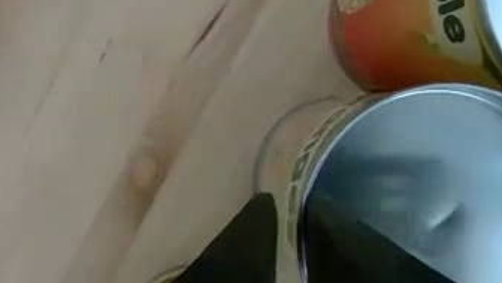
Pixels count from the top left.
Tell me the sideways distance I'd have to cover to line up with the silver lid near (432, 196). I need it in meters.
About 0.033 meters right, I think.

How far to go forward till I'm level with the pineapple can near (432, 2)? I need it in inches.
1.3 inches or so.

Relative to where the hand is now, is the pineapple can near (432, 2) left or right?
For the pineapple can near (432, 2), it's right.

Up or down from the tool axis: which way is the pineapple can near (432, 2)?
It's up.

